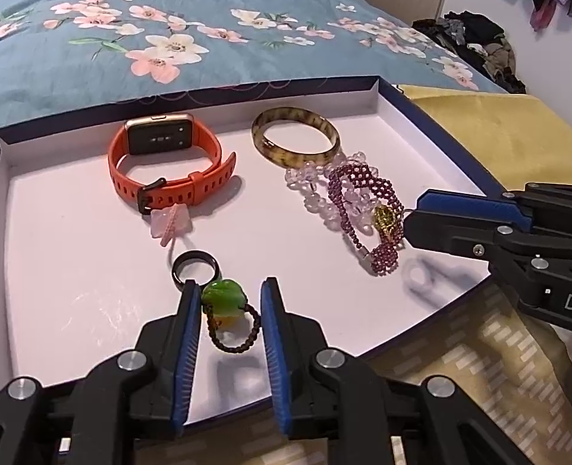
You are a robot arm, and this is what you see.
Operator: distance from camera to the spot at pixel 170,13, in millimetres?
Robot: about 620 millimetres
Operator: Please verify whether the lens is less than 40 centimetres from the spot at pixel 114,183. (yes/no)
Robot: yes
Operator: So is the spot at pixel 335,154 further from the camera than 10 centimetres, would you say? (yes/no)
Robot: yes
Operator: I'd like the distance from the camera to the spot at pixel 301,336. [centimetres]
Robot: about 10 centimetres
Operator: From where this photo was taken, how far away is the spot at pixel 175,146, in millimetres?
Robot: about 214 millimetres
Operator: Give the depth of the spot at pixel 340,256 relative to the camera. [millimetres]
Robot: about 193 millimetres
